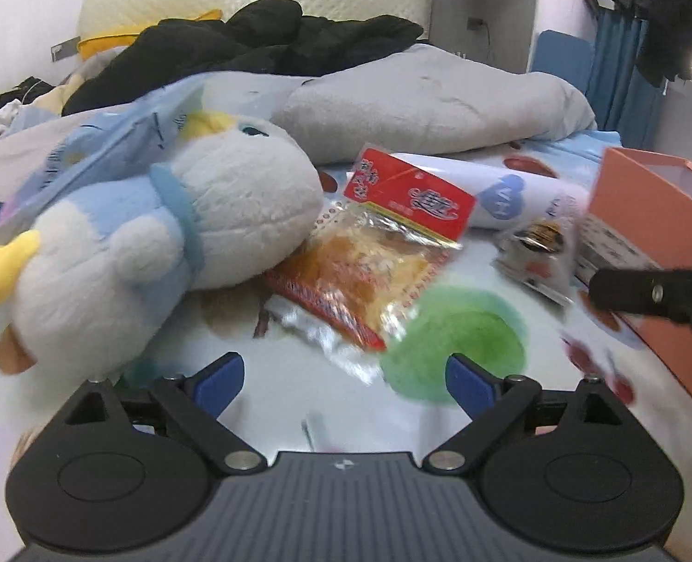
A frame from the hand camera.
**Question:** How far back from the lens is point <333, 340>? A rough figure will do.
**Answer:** I'd estimate 199 millimeters.

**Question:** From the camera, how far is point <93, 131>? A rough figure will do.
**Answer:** The camera is 159 millimeters from point <93, 131>.

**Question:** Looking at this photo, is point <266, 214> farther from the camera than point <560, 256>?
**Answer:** no

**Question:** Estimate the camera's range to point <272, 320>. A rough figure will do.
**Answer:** I'd estimate 209 millimeters.

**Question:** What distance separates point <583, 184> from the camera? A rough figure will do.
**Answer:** 417 millimeters or so.

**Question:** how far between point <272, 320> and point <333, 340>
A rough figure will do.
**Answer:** Around 40 millimeters.

